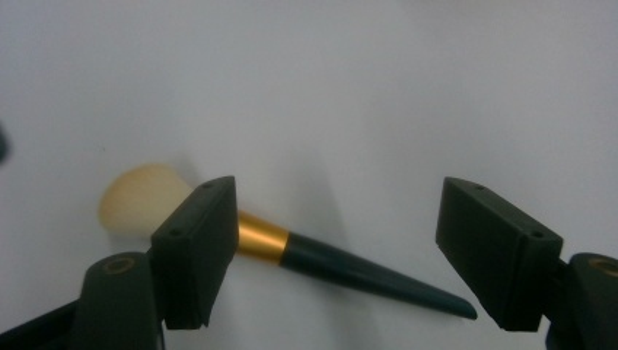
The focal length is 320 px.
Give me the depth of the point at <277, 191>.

Estimated at 165 mm.

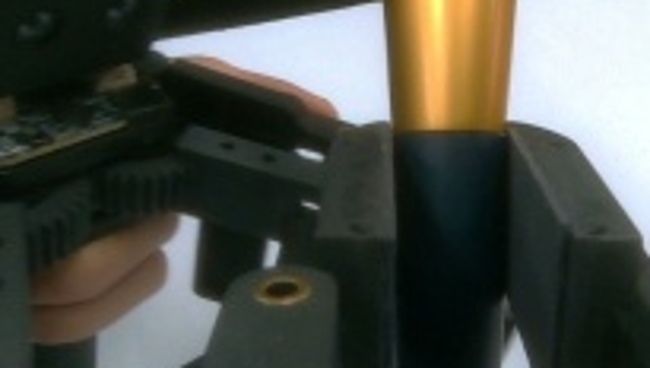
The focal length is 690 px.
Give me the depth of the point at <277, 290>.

Estimated at 66 mm.

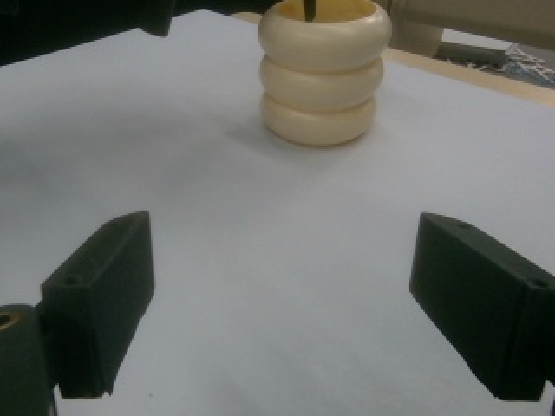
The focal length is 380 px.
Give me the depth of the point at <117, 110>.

Estimated at 382 mm.

